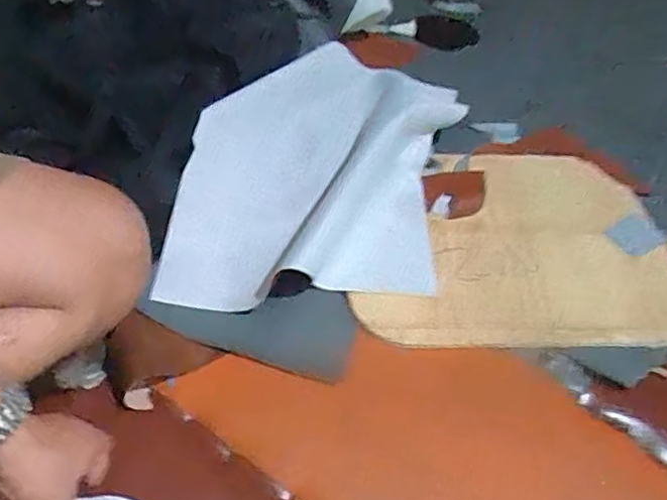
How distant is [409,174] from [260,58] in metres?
0.36

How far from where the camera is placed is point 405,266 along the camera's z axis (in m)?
0.73

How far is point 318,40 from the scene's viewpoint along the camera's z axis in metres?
0.99

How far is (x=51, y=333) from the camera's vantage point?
45.7 cm

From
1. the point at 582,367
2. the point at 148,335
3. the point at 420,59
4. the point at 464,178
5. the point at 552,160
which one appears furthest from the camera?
the point at 420,59

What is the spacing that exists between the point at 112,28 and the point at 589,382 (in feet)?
2.55

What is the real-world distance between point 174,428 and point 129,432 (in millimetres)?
42

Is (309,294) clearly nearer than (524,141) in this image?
Yes

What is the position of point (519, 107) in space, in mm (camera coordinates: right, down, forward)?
(398, -308, 1365)

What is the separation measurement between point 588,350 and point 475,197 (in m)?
0.24

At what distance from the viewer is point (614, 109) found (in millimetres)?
1389

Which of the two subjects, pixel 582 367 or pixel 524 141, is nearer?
pixel 582 367

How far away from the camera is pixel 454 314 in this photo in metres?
0.70

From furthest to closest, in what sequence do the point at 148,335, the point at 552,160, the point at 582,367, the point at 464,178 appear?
the point at 552,160 > the point at 464,178 > the point at 582,367 > the point at 148,335

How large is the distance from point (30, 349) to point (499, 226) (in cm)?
57.8

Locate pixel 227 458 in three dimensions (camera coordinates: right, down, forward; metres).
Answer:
(-0.100, 0.196, 0.566)

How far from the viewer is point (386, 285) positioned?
71.1cm

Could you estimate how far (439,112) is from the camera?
83.7 centimetres

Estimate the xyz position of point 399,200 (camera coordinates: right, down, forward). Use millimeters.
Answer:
(84, -65, 809)

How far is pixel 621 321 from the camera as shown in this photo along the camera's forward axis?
72.0 cm

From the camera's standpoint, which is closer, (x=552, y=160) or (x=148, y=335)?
(x=148, y=335)

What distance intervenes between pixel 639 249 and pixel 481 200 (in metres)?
0.21

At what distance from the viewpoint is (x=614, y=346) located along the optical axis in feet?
2.30
